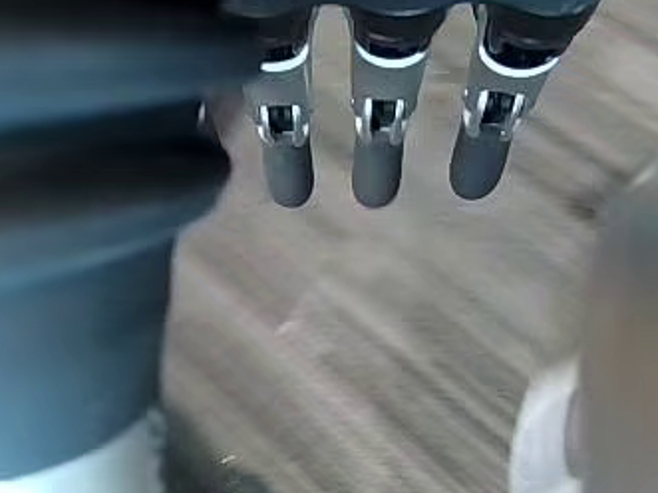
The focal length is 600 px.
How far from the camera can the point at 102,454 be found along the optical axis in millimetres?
84

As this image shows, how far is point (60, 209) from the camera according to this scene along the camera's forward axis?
0.061 m

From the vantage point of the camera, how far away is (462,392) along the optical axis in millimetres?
635

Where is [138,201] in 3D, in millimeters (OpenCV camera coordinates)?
(-21, -5, 65)

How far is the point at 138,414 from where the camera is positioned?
3.56 inches

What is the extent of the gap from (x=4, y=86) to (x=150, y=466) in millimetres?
77

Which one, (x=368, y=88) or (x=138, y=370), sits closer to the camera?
(x=138, y=370)

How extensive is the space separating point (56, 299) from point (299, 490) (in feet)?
2.058

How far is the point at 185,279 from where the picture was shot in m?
0.752

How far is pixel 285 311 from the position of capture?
0.708 metres

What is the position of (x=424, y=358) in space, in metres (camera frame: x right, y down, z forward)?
(0.105, 0.125, 0.655)

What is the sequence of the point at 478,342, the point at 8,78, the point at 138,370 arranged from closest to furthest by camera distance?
the point at 8,78 → the point at 138,370 → the point at 478,342

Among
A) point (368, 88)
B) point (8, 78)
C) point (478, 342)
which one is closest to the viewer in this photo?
point (8, 78)

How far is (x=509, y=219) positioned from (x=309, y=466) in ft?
1.197

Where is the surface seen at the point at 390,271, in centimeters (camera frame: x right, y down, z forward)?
(7.2, 3.0, 70.3)

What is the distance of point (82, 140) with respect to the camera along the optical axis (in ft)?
0.206

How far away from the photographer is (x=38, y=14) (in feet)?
0.178

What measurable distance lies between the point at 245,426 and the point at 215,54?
0.656m

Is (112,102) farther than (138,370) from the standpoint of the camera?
No

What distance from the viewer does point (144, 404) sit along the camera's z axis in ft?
0.307

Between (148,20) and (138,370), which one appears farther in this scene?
(138,370)
